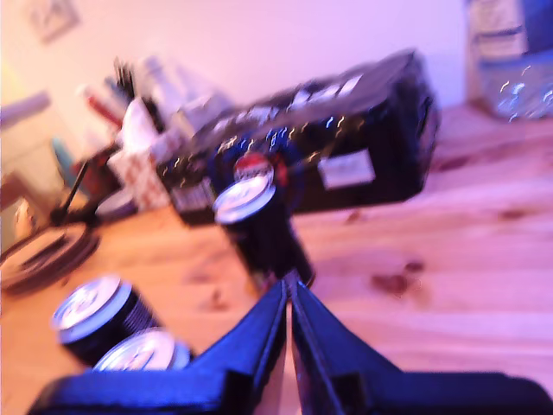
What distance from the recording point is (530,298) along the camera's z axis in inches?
11.09

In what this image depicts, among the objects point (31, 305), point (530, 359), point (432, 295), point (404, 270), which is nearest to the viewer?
point (530, 359)

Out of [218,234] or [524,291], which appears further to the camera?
[218,234]

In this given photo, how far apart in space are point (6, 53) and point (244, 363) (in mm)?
1214

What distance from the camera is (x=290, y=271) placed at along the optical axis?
369 mm

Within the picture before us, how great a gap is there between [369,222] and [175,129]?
0.500 meters

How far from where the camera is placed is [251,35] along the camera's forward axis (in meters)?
0.719

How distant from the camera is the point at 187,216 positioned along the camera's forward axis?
2.053ft

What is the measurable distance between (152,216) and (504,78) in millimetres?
631

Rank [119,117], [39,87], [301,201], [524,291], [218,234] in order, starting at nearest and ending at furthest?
[524,291]
[301,201]
[218,234]
[119,117]
[39,87]

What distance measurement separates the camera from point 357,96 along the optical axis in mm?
476

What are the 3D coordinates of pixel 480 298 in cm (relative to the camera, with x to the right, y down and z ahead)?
(15.1, 6.8, 29.9)

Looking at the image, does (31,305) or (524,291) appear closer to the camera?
(524,291)

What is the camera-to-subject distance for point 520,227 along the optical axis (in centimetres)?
34.7

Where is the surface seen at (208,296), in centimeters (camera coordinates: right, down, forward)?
(-8.5, 10.0, 44.9)

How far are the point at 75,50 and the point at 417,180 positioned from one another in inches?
32.70

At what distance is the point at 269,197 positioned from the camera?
1.142ft

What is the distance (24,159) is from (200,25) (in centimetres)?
56.0

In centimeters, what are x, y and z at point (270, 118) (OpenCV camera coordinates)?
(-1.8, -13.0, 55.7)

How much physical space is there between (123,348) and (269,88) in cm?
62.8

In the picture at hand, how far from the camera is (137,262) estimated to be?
609 mm

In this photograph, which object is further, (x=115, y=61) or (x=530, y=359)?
(x=115, y=61)

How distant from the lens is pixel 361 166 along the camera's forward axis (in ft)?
1.478
